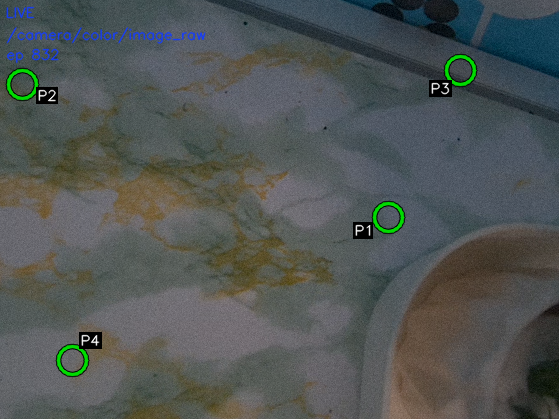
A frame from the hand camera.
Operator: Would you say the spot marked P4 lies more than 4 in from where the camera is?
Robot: yes
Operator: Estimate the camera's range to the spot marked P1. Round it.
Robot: 8 in
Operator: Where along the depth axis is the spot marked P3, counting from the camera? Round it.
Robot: 9 in
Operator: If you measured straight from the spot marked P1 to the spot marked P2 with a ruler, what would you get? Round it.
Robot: 7 in
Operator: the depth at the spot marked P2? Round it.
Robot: 9 in
